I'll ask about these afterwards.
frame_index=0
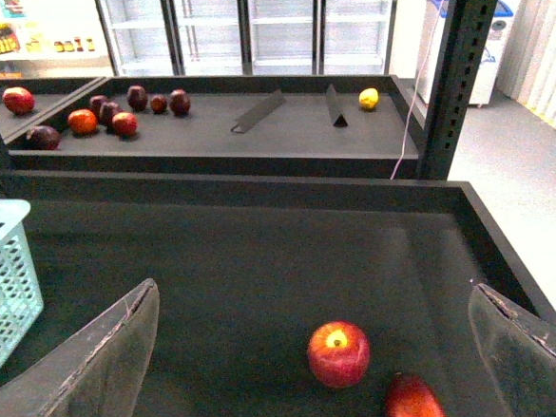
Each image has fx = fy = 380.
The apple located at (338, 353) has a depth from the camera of 18.9 inches.
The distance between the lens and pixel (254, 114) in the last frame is 49.9 inches.
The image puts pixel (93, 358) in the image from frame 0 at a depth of 2.8 inches.
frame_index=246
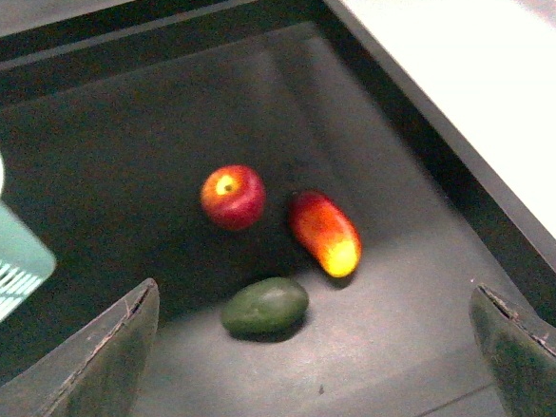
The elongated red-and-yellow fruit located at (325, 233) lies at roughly 17.1 inches from the camera.
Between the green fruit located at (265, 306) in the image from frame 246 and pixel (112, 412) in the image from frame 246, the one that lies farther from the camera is the green fruit located at (265, 306) in the image from frame 246.
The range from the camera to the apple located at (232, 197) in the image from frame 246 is 17.7 inches.
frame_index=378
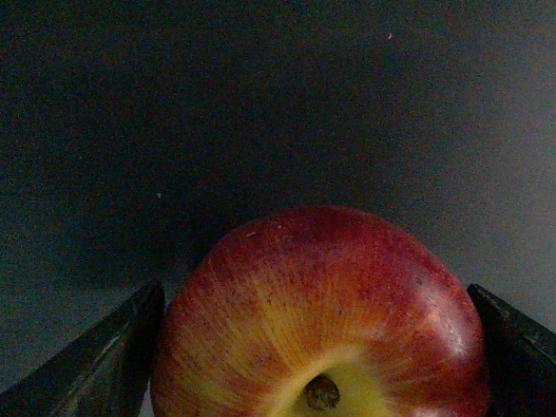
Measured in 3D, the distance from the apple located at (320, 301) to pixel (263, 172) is 2.3 inches.
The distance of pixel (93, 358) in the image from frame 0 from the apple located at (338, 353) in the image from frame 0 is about 17.8 inches.
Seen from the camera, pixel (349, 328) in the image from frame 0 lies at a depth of 20.2 inches.
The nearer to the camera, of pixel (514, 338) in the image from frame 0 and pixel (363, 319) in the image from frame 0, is pixel (514, 338) in the image from frame 0.
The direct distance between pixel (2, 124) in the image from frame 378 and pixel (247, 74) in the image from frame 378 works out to 2.9 inches.
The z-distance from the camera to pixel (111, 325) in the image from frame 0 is 3.1 inches.
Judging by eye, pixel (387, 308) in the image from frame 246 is 16.3 inches from the camera.
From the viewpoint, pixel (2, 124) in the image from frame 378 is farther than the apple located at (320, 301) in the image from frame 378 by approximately 1.5 inches.
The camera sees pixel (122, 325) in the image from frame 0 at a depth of 3.1 inches.
